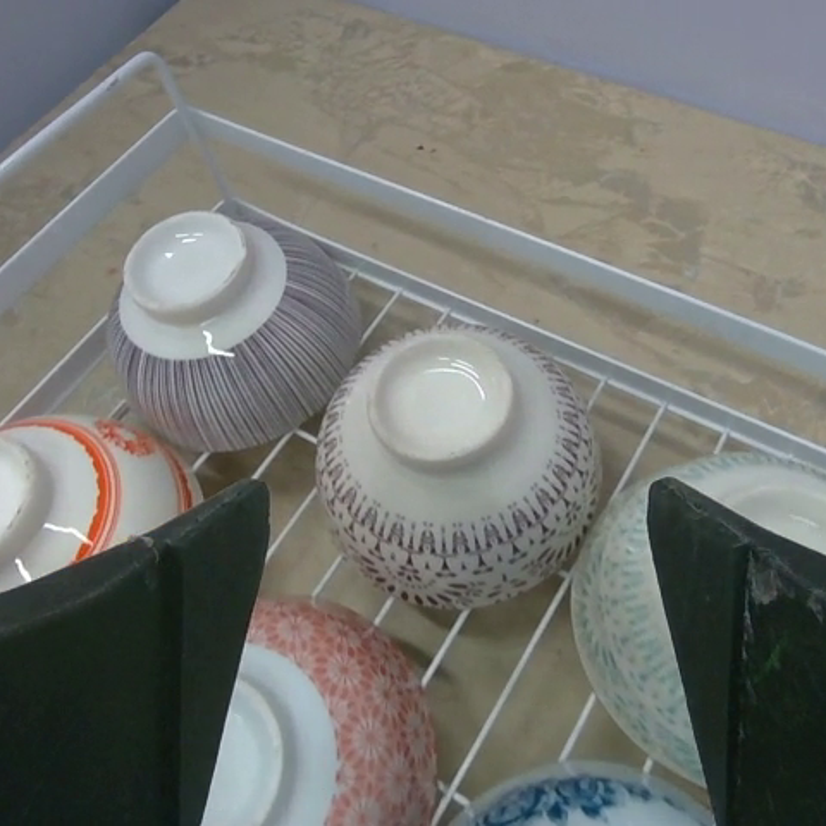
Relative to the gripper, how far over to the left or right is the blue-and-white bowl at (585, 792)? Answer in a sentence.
The lateral offset of the blue-and-white bowl at (585, 792) from the gripper fingertips is 37 mm to the right.
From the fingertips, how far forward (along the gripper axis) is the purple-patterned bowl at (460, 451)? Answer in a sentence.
The gripper's remaining advance to be level with the purple-patterned bowl at (460, 451) is 44 mm.
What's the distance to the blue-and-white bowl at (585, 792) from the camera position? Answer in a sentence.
The camera sees the blue-and-white bowl at (585, 792) at a depth of 196 mm.
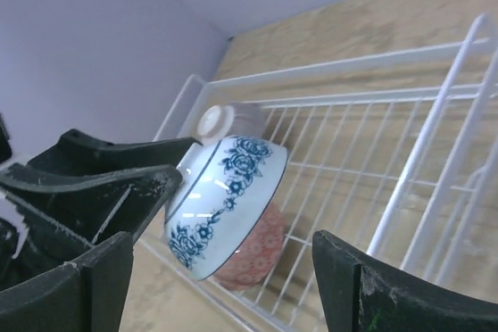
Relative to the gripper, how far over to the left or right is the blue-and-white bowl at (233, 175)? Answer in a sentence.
The lateral offset of the blue-and-white bowl from the gripper fingertips is 7 mm to the right.
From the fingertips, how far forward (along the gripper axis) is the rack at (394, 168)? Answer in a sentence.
The gripper's remaining advance to be level with the rack is 180 mm.
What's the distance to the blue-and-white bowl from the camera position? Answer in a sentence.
The camera sees the blue-and-white bowl at a depth of 214 mm.
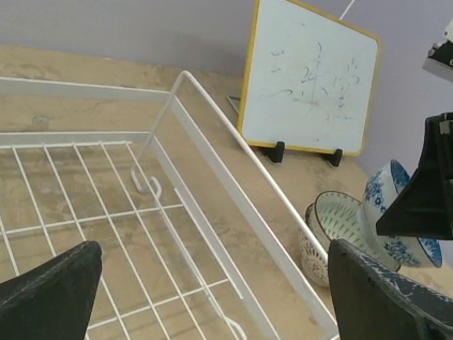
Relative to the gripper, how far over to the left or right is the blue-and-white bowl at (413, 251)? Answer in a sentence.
The lateral offset of the blue-and-white bowl at (413, 251) from the gripper fingertips is 175 mm to the right.
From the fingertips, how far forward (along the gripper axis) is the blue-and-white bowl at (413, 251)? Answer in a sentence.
The gripper's remaining advance to be level with the blue-and-white bowl at (413, 251) is 129 mm.
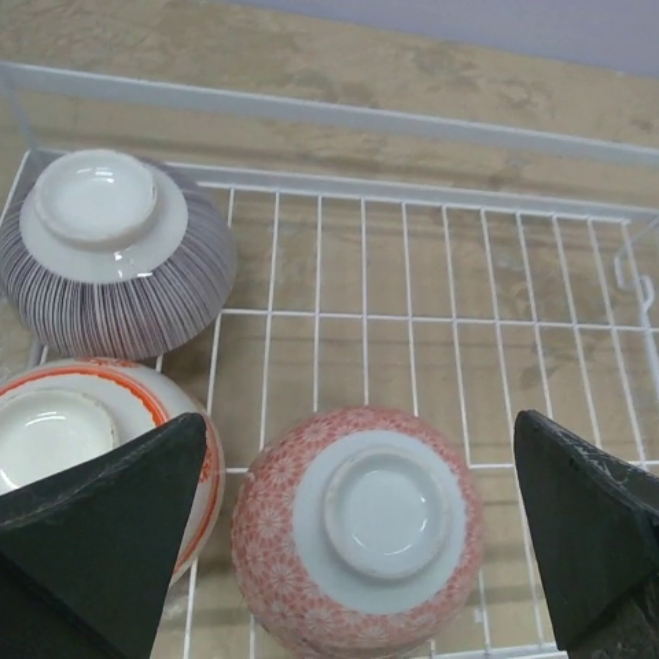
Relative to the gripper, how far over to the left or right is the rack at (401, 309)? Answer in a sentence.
The lateral offset of the rack from the gripper fingertips is 18 mm to the right.
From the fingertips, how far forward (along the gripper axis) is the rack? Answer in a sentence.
The gripper's remaining advance to be level with the rack is 172 mm.
